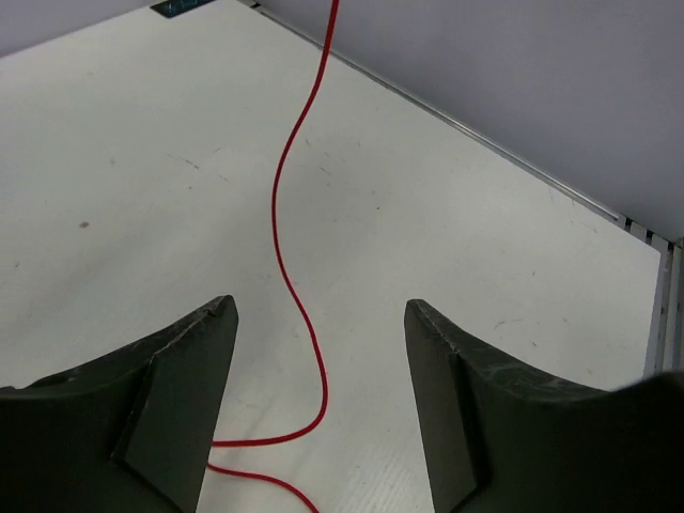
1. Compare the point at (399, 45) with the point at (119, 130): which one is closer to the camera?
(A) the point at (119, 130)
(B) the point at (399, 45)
(A) the point at (119, 130)
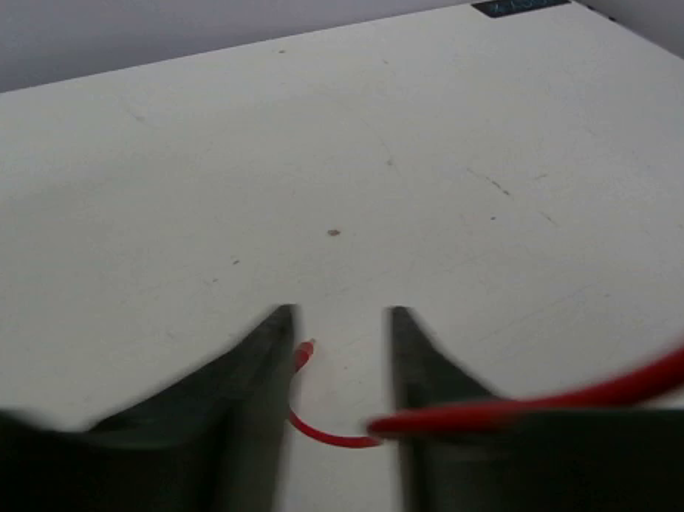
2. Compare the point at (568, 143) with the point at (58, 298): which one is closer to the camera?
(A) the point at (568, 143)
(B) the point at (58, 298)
(B) the point at (58, 298)
